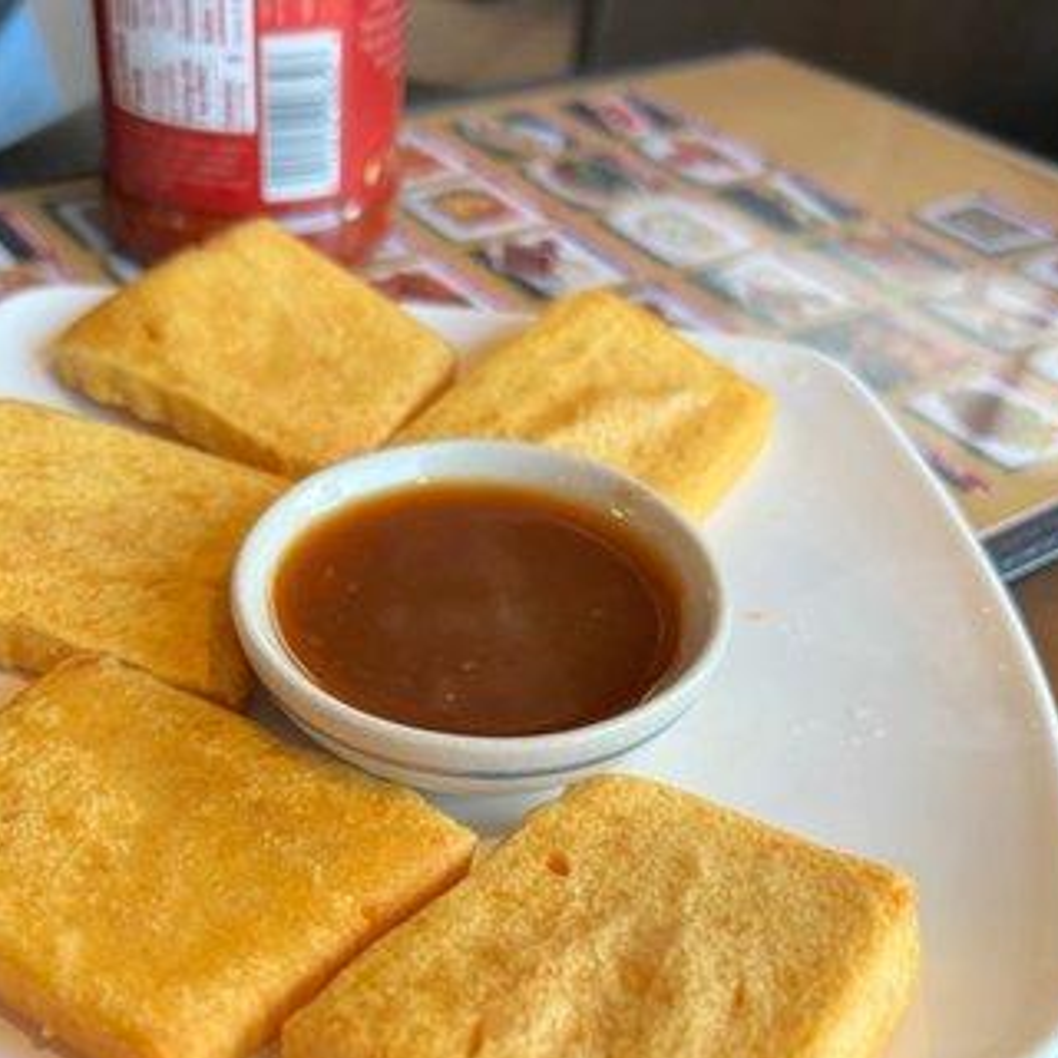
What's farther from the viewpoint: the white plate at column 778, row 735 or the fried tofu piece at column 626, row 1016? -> the white plate
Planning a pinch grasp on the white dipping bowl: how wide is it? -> 7.5 cm
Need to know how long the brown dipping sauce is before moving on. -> 6.6 cm
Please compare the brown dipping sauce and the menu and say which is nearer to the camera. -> the brown dipping sauce
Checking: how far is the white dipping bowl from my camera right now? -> 36.7 cm
